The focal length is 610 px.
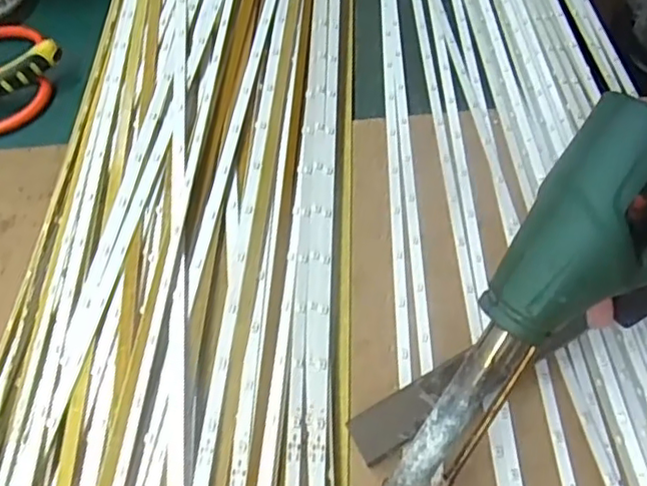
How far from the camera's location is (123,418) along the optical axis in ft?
0.85

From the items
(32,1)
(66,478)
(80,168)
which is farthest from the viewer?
(32,1)

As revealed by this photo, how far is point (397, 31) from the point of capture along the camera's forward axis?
1.201 ft

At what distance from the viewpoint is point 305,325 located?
28.8 centimetres

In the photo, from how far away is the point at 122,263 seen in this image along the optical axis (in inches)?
11.49

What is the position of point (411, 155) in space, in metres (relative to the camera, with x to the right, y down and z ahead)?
(0.050, -0.049, 0.332)

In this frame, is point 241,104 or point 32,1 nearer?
point 241,104

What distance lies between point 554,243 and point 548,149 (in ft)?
0.50

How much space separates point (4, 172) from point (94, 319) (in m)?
0.13

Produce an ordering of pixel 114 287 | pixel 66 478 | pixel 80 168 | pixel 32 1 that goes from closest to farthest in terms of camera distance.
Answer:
pixel 66 478 → pixel 114 287 → pixel 80 168 → pixel 32 1

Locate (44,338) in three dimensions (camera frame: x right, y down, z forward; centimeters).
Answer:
(-11.8, 4.0, 28.2)

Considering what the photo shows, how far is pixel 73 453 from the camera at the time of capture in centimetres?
26.0

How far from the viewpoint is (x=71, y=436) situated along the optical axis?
0.862 ft

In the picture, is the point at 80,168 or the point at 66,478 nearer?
the point at 66,478

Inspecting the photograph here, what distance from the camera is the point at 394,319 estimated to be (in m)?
0.30

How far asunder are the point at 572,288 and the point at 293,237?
0.15 m

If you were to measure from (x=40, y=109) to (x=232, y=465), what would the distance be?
24.2 cm

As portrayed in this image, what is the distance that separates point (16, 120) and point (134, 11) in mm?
93

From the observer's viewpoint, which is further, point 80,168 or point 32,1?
point 32,1

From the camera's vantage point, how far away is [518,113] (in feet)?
1.09

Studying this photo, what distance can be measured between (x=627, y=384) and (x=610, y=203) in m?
0.13

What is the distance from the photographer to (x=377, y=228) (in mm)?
322

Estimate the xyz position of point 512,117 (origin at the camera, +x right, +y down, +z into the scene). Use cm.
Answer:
(10.9, -7.2, 33.4)
